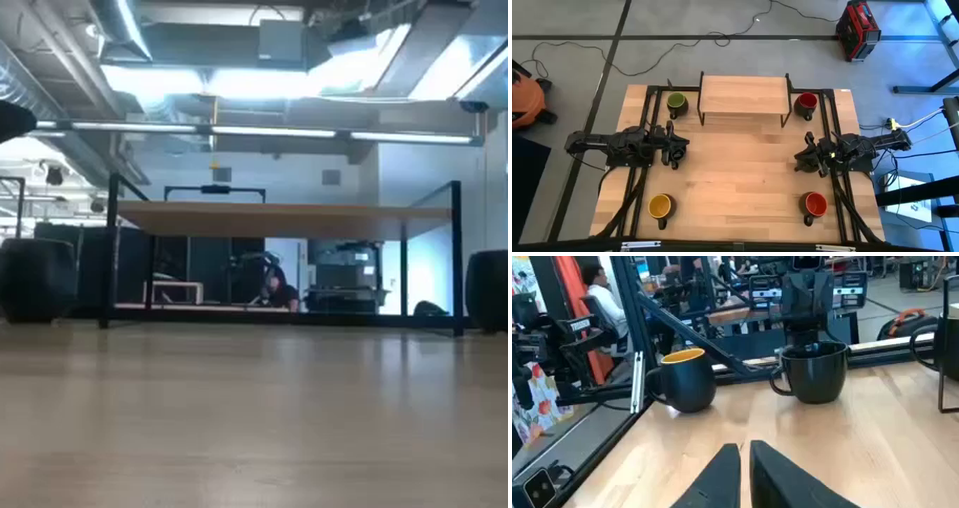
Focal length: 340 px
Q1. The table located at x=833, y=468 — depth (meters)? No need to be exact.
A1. ~0.41 metres

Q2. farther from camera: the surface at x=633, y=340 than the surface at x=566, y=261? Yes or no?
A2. no

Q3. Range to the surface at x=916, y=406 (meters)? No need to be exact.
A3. ~0.53 metres

